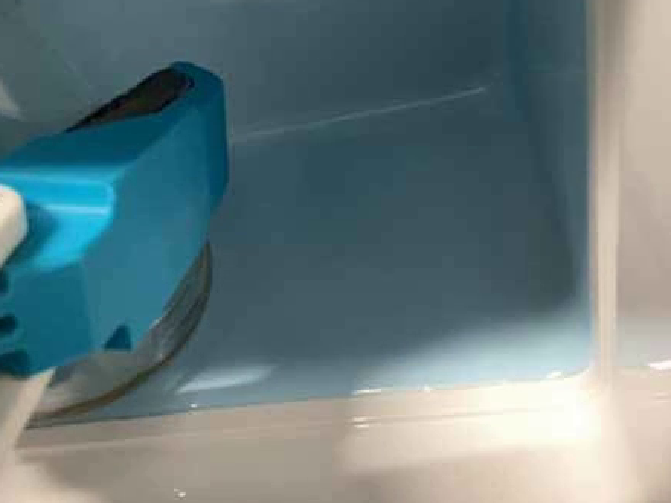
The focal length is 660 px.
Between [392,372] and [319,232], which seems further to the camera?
[319,232]

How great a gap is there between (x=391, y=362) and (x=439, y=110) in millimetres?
109

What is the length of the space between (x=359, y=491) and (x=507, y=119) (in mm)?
135

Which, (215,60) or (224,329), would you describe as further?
(215,60)

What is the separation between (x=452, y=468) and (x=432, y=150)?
0.113m

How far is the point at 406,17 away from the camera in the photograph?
0.749 ft

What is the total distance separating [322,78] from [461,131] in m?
0.056

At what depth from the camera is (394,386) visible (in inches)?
6.43

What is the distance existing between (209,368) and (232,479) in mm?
34

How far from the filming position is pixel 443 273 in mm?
184

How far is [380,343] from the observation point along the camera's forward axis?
0.173 metres

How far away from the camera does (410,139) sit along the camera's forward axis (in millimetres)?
231

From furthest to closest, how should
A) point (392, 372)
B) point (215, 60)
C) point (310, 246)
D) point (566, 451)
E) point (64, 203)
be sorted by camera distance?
1. point (215, 60)
2. point (310, 246)
3. point (392, 372)
4. point (566, 451)
5. point (64, 203)

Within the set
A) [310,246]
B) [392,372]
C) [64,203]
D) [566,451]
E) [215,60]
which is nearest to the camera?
[64,203]

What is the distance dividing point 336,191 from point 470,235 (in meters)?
0.052

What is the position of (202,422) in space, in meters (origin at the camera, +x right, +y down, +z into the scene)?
(-0.034, 0.044, 0.172)

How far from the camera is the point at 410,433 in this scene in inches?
6.07

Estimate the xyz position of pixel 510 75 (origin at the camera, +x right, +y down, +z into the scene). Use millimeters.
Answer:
(61, -62, 233)

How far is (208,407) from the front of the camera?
0.174 metres

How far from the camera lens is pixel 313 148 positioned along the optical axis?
0.244 meters

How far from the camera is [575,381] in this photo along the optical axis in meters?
0.151

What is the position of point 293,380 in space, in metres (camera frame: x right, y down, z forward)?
(-0.011, 0.033, 0.173)

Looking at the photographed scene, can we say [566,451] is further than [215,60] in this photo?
No
